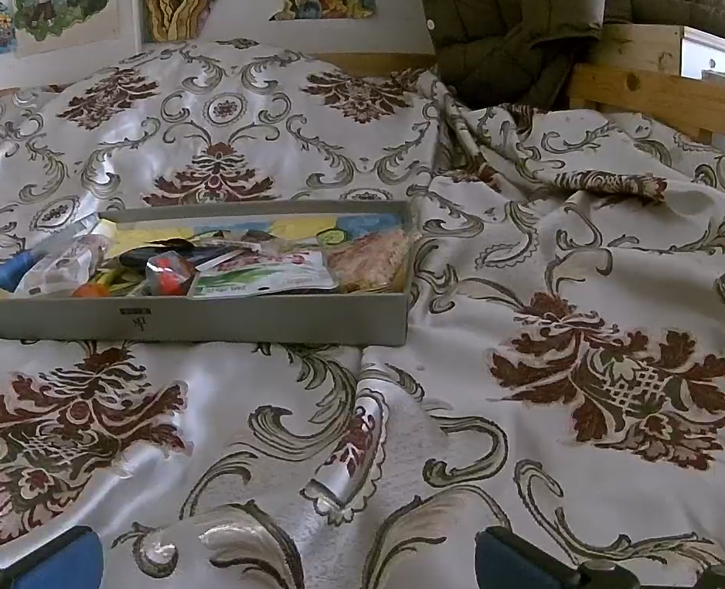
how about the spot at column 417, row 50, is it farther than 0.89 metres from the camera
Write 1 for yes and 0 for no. 1
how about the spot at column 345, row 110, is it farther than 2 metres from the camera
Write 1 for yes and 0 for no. 0
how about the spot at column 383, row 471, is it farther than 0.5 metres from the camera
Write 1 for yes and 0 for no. 0
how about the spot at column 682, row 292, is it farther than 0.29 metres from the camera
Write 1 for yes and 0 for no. 1
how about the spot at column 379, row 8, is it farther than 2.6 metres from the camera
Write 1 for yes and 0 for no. 0
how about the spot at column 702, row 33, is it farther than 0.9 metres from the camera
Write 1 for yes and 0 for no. 0
